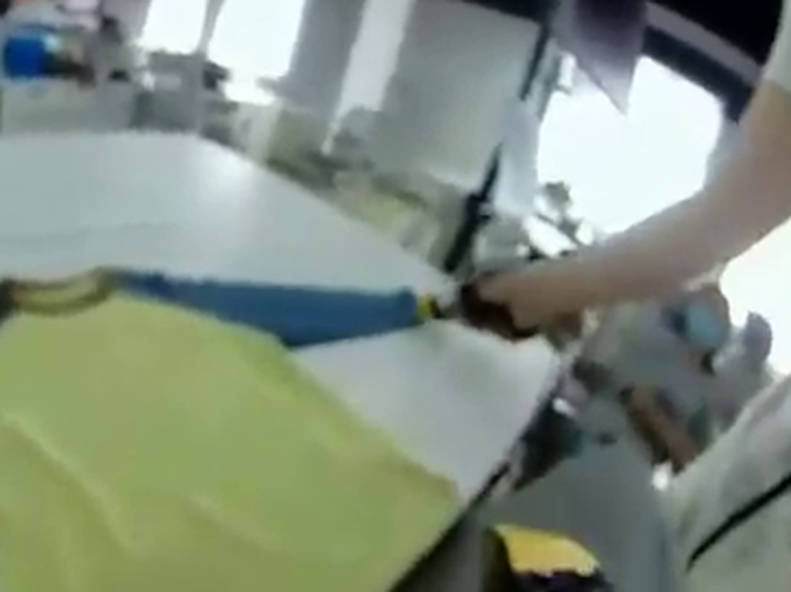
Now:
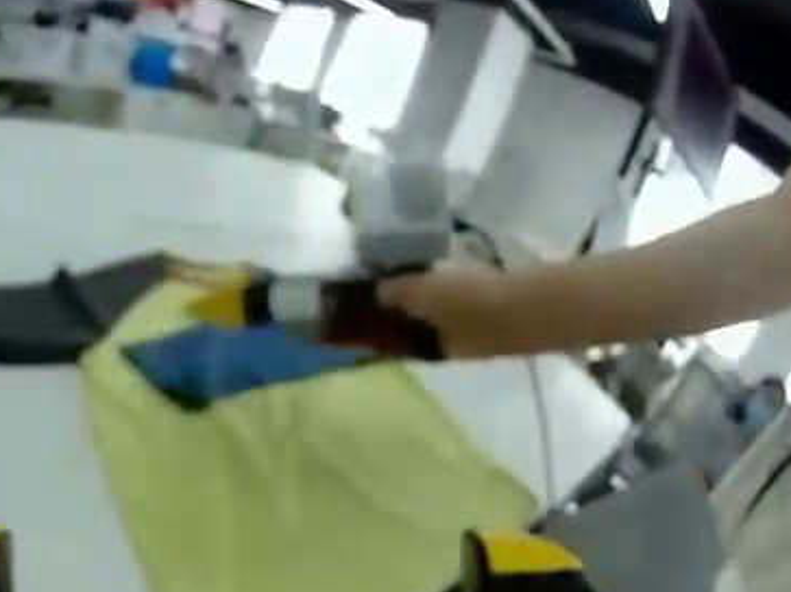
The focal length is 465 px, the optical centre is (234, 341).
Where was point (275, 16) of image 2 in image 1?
out of view
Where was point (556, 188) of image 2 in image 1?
[459, 114]
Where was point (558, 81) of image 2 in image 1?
[449, 9]
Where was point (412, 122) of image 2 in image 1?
[303, 68]
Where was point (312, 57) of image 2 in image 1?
[195, 18]
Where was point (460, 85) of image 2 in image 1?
[348, 26]
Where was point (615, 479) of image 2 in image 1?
[559, 404]
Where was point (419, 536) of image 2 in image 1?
[314, 568]
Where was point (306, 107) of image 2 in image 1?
[188, 71]
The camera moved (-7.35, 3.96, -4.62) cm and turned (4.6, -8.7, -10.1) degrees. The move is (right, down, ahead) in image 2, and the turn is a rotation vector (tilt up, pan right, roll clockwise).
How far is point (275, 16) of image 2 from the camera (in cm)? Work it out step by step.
Same point in image 1: out of view, so can't triangulate
Estimated depth ~ 723.0 cm
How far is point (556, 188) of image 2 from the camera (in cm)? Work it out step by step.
Same point in image 1: (459, 114)
Lens distortion: too large to triangulate
Estimated depth ~ 400.6 cm
